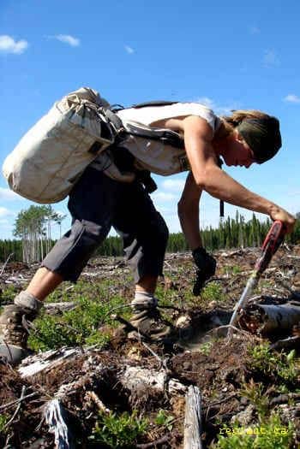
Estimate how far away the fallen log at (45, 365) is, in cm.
261.7
